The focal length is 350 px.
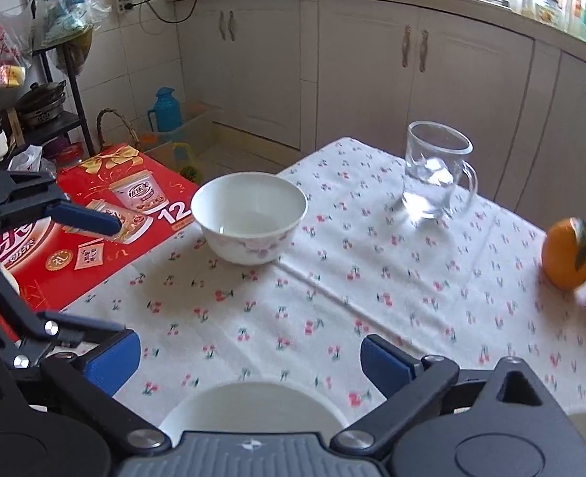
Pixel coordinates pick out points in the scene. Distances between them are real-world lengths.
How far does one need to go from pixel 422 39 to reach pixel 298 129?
67.0cm

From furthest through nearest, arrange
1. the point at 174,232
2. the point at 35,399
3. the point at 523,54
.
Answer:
the point at 523,54, the point at 174,232, the point at 35,399

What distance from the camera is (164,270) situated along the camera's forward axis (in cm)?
34.0

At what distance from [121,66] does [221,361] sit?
1642 millimetres

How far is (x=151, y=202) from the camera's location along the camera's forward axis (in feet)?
1.548

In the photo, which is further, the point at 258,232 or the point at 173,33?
the point at 173,33

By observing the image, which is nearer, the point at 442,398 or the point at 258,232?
the point at 442,398

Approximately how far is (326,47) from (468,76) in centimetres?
52.0

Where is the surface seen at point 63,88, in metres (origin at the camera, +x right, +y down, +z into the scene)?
(-0.873, -0.604, 1.086)

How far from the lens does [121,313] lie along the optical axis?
294 millimetres

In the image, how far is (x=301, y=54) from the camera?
4.075 feet

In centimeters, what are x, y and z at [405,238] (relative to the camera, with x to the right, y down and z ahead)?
(12.8, 0.0, 39.0)

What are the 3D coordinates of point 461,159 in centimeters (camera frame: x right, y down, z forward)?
(19.2, -8.9, 36.3)

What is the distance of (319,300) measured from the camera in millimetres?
320

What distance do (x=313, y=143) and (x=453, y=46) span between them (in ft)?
2.382

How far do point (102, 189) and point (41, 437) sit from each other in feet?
1.745

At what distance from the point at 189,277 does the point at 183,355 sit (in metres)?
0.088

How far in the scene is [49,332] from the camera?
5.64 inches

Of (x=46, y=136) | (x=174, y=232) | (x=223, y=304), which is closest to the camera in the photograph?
(x=223, y=304)

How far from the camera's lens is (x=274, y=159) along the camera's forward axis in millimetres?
1628

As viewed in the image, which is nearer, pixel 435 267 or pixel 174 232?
pixel 435 267

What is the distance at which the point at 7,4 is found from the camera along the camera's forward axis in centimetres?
82.4

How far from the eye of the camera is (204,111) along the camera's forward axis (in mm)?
1675
